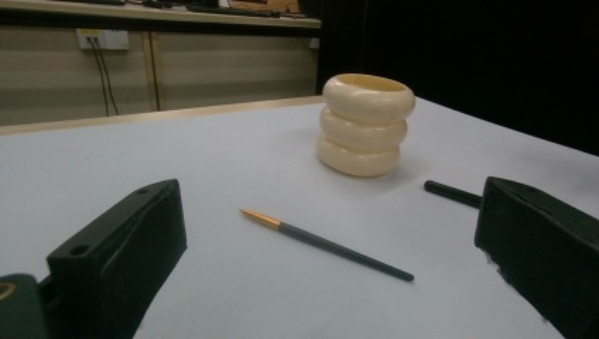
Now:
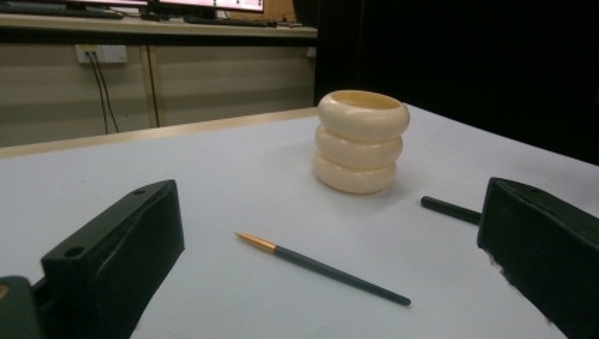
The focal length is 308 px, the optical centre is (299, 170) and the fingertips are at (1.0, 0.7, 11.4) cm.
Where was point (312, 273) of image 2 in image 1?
[317, 249]
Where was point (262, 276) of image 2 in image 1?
[266, 251]
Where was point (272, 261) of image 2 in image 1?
[277, 238]
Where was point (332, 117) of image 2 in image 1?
[338, 99]
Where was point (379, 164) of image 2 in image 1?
[383, 147]
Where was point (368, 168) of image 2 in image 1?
[372, 151]
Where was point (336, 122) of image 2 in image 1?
[342, 103]
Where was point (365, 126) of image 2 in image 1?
[371, 107]
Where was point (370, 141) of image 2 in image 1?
[376, 124]
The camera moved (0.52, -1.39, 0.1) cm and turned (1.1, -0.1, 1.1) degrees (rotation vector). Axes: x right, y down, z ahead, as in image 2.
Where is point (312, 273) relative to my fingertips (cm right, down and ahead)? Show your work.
In image 1: (317, 249)
Lens distortion: small
Without the rotation = (317, 249) rotated by (-1.1, 0.1, -1.1) degrees = (319, 255)
Disparity in y = 255 - 273 = -18 px
Pixels from centre = 255 - 170 = 85 px
Depth = (focal length · move down - pixels from centre · move ahead) / disparity = (308 · (-1.39) - 85 · 0.1) / (-18) = (-428.12 - 8.5) / (-18) = -436.62 / (-18) = 24.3 cm
Right of the camera = (x - centre x) · depth / focal length = (312 - 299) · 24.3 / 308 = 1.0 cm
Down from the camera = (y - centre y) · depth / focal length = (273 - 170) · 24.3 / 308 = 8.1 cm
Offset = (right, down, depth) - fingertips = (1.0, 8.1, 24.3) - (1.0, 0.7, 11.4) = (0.0, 7.4, 12.9) cm
Between the fingers? no
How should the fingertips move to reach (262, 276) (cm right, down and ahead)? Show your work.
In image 1: (266, 251)
Lens distortion: small
Without the rotation = (266, 251) rotated by (-1.1, 0.1, -1.1) degrees = (268, 258)
Disparity in y = 258 - 276 = -18 px
Pixels from centre = 258 - 170 = 88 px
Depth = (focal length · move down - pixels from centre · move ahead) / disparity = (308 · (-1.39) - 88 · 0.1) / (-18) = (-428.12 - 8.8) / (-18) = -436.92 / (-18) = 24.3 cm
Right of the camera = (x - centre x) · depth / focal length = (262 - 299) · 24.3 / 308 = -2.9 cm
Down from the camera = (y - centre y) · depth / focal length = (276 - 170) · 24.3 / 308 = 8.4 cm
Offset = (right, down, depth) - fingertips = (-2.9, 8.4, 24.3) - (1.0, 0.7, 11.4) = (-3.9, 7.7, 12.9) cm
Between the fingers? no
